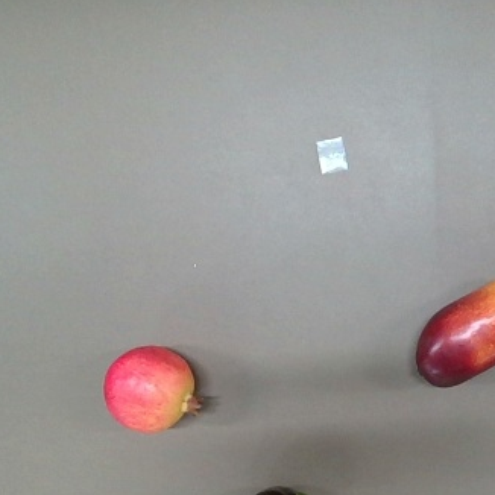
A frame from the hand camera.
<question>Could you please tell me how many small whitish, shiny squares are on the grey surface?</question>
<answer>There is one small whitish, shiny square.</answer>
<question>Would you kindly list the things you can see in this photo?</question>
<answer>I can see a round pinkish-red fruit that looks like a pomegranate, an oblong dark red and orange fruit, a small shiny whitish square, and part of a dark object at the bottom edge, all on a grey surface.</answer>
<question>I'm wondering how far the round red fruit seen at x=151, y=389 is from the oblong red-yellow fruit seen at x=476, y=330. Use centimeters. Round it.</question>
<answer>28 cm</answer>
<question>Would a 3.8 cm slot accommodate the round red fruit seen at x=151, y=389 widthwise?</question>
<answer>no</answer>
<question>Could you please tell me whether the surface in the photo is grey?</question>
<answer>Yes, it is grey.</answer>
